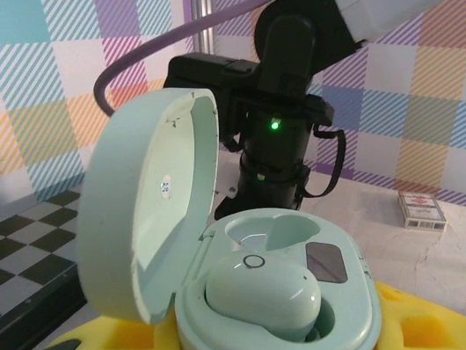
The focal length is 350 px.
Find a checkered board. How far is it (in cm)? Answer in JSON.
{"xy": [38, 236], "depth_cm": 42.4}
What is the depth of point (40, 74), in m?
0.519
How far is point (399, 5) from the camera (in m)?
0.225
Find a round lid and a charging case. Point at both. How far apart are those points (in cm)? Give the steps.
Round lid: pixel (167, 200), depth ≈ 8.2 cm
Charging case: pixel (149, 250), depth ≈ 7.3 cm
Offset across the image ≈ 1.0 cm
Depth offset = 8.2 − 7.3 = 0.9 cm
Total distance = √(offset across the image² + depth offset²) = √(1.0² + 0.9²) = 1.3 cm
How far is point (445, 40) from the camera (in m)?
0.592
